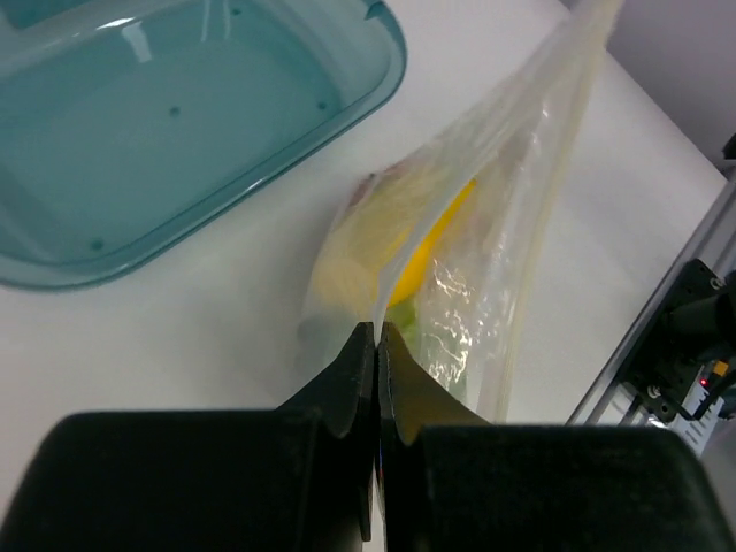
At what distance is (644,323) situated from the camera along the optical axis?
478 mm

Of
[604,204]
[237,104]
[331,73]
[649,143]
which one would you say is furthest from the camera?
[649,143]

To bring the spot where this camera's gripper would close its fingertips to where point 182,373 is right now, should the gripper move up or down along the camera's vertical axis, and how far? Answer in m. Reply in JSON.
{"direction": "down", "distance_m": 0.052}

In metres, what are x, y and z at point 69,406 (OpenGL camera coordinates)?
(-0.208, -0.088, -0.303)

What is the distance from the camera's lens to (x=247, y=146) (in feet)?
1.31

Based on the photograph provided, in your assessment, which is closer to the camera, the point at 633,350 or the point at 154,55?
the point at 154,55

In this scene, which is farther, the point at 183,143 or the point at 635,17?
the point at 635,17

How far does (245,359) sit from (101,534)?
0.33m

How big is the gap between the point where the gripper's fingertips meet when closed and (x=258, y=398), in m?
0.22

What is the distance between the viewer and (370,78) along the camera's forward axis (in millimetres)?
402

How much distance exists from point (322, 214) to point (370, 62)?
14.4 centimetres

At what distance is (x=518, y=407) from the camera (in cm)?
40.4

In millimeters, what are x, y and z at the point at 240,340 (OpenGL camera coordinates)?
(-104, -50, -350)

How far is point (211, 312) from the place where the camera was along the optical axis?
0.35 metres

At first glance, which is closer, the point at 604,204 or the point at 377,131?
the point at 377,131

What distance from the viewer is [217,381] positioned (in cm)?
33.6

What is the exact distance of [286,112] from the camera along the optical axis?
1.389ft

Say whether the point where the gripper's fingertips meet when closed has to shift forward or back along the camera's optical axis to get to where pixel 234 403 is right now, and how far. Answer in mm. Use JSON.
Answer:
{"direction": "forward", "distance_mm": 186}

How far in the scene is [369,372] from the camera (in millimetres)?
101

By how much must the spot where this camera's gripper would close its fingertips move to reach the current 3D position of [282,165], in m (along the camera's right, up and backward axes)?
(-0.066, 0.098, -0.168)

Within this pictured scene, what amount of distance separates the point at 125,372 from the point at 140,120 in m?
0.21

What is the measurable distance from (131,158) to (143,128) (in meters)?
0.03

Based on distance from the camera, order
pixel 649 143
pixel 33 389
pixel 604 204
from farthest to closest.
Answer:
pixel 649 143, pixel 604 204, pixel 33 389

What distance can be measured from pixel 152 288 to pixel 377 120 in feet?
0.87

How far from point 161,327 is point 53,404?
8.3 cm

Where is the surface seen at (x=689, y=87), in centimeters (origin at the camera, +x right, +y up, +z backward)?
(42.3, 25.3, -59.5)

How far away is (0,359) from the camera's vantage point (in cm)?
30.0
